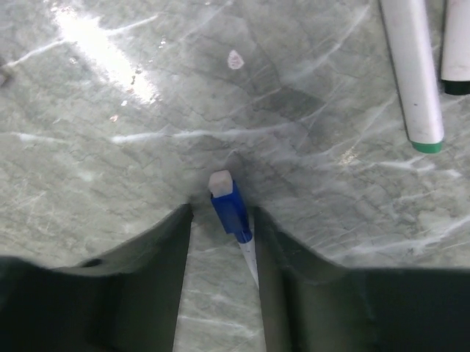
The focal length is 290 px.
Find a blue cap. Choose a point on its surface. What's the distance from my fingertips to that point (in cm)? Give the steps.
Where the fingertips would meet: at (222, 212), depth ≈ 14.9 cm
Blue cap: at (230, 209), depth ≈ 13.7 cm
Ahead = object depth - fingertip depth = 13.7 - 14.9 = -1.2 cm
Right of the fingertips ≈ 0.4 cm
Down from the fingertips ≈ -0.3 cm
Total distance = √(ahead² + right² + down²) = √((-1.2)² + 0.4² + (-0.3)²) = 1.3 cm
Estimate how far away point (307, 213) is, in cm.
15.3
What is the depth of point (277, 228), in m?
0.109
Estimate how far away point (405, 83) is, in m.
0.115
